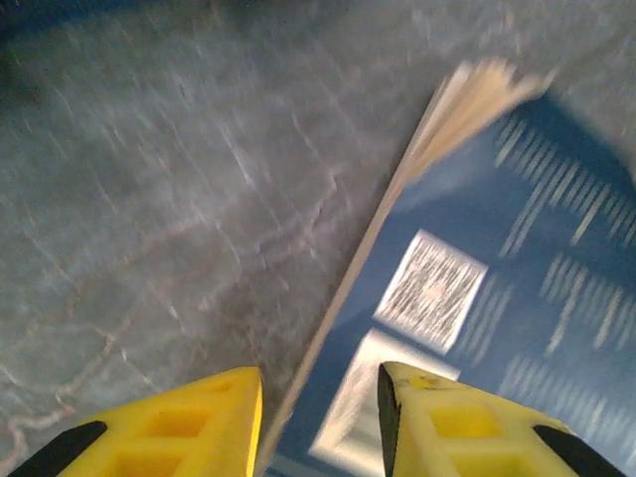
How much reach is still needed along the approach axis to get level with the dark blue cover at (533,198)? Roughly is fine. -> 6 centimetres.
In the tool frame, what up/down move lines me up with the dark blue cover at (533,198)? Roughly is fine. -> Up by 3 centimetres.
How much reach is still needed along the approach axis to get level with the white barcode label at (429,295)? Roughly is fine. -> 3 centimetres.
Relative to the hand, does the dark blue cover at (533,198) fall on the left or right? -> Right.
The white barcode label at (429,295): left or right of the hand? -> Right.
